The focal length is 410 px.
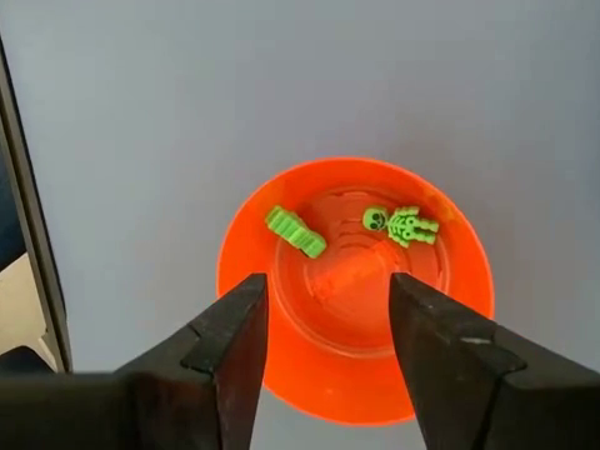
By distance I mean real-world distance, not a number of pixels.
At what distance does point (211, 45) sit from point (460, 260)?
0.550 ft

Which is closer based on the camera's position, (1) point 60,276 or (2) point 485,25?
(2) point 485,25

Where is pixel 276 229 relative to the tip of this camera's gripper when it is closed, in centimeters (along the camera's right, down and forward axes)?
(-2.0, -1.6, 8.6)

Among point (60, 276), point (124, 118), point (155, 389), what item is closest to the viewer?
point (155, 389)

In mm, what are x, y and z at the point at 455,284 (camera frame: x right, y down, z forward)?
(71, 27, 187)

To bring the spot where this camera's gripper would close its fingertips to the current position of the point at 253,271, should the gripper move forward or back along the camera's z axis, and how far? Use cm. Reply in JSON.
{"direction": "forward", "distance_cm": 9.8}

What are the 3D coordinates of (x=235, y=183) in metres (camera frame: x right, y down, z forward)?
(-0.036, -0.023, 0.225)

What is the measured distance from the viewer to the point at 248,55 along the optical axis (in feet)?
0.70

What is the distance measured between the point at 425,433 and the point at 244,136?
173mm

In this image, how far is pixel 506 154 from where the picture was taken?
186 millimetres

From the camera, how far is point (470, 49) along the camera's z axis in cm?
18.4

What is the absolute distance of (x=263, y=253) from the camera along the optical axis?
20.9cm

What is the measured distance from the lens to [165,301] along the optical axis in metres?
0.25

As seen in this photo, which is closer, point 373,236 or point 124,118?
point 373,236

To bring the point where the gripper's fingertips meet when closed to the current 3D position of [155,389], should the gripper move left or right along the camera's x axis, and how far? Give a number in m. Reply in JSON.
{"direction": "left", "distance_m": 0.021}

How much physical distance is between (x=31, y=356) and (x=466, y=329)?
100.9cm

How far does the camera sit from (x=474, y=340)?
0.07 metres

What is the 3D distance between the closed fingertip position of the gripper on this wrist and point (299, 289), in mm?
115

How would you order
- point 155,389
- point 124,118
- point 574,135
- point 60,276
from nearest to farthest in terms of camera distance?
point 155,389 < point 574,135 < point 124,118 < point 60,276

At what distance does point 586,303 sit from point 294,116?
164 mm

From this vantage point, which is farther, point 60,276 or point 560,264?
point 60,276

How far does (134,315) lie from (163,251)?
0.05 meters

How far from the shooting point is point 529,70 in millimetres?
179

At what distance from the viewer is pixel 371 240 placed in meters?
0.20

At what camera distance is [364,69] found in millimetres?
198

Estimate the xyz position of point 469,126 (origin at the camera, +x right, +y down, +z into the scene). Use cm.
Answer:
(7.8, -4.5, 18.9)

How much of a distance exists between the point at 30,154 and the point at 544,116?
0.30 m
